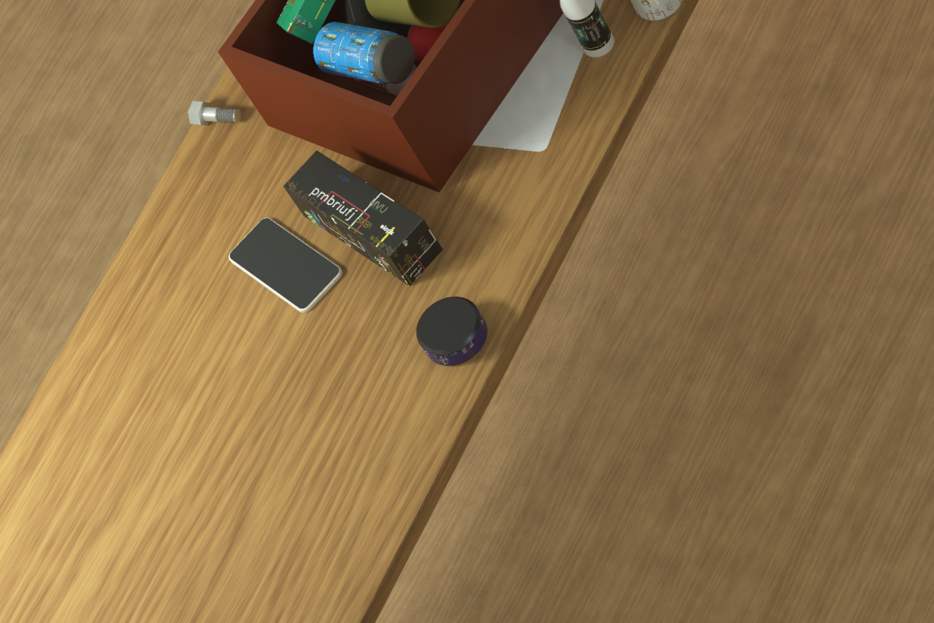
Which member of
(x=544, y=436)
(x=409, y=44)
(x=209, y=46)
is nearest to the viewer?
(x=409, y=44)

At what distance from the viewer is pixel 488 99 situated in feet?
13.484

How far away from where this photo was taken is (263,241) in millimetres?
4138

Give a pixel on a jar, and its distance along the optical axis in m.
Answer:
(363, 53), 4.006 m

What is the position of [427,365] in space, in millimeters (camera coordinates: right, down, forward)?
(-50, 68, 3949)

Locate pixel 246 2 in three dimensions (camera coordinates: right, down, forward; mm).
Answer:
(-386, -542, 5534)

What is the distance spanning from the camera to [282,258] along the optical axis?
411.2 centimetres

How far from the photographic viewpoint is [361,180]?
4.050 m

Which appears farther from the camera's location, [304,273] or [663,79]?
[663,79]

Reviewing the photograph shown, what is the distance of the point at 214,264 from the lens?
13.641ft

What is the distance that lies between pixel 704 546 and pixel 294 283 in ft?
2.877

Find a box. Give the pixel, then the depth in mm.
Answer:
(363,217), 4016 mm

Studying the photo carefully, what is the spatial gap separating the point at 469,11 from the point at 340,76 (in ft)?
0.996

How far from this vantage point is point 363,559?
3.827 metres

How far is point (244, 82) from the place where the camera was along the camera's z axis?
4165 mm

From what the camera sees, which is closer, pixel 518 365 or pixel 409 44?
pixel 409 44

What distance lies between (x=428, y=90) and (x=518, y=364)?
3.270 ft

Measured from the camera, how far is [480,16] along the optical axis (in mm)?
4035

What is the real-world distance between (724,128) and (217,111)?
106.3cm
